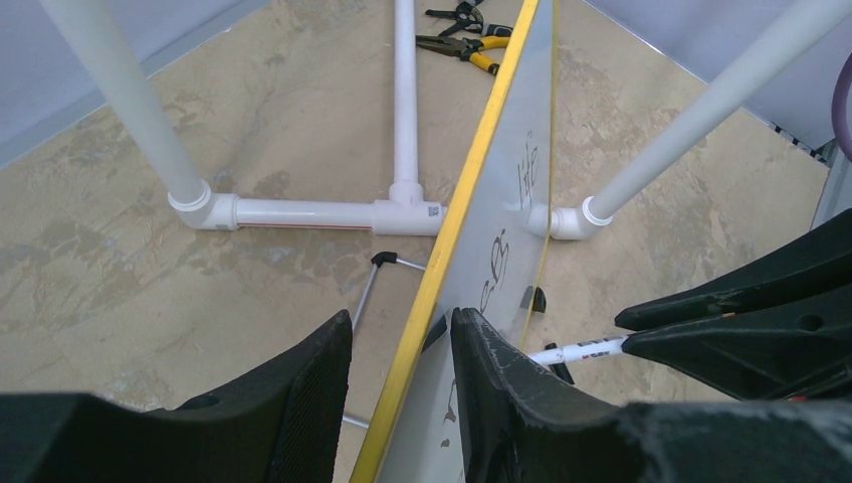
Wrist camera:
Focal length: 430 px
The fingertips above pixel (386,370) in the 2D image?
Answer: Yes.
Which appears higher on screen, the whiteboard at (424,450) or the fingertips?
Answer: In the image, the fingertips appear higher than the whiteboard at (424,450).
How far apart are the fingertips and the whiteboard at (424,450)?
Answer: Distance is 1.9 in.
